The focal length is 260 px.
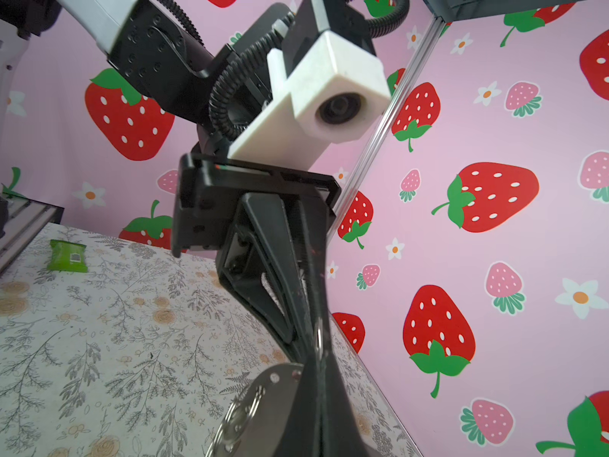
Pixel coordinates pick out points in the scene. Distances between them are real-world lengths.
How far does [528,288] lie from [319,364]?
0.57 meters

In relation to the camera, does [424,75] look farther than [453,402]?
Yes

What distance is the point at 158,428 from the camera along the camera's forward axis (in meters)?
0.35

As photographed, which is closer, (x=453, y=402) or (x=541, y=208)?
(x=541, y=208)

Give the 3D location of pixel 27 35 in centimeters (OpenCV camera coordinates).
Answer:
(-31.1, -20.4, 30.7)

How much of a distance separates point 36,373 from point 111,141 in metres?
0.48

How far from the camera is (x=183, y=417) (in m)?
0.38

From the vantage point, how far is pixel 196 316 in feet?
1.82

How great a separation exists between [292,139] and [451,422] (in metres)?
0.64

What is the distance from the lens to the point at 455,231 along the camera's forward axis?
610mm

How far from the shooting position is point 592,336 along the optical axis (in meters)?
0.39

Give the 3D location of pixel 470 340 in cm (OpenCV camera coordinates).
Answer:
(35.2, 22.1, 52.3)

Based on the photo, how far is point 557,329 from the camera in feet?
1.38

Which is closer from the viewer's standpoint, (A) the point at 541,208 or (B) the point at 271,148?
(B) the point at 271,148

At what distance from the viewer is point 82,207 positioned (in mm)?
669

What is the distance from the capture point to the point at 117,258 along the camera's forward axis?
0.59 m
